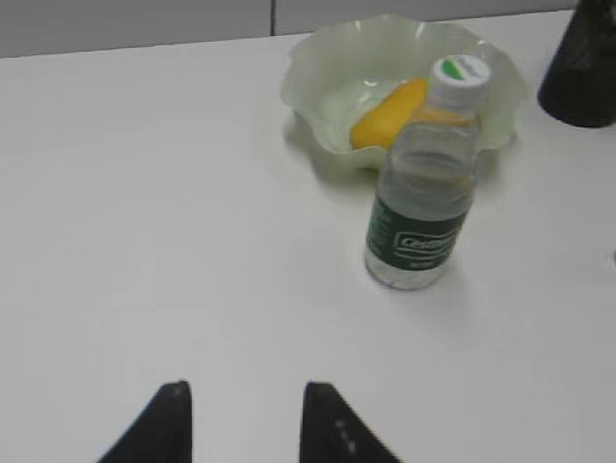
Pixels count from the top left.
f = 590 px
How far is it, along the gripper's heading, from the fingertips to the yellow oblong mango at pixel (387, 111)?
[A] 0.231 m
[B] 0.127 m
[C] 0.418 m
[C] 0.418 m
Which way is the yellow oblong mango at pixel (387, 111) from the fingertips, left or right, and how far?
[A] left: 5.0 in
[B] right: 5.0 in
[B] right: 5.0 in
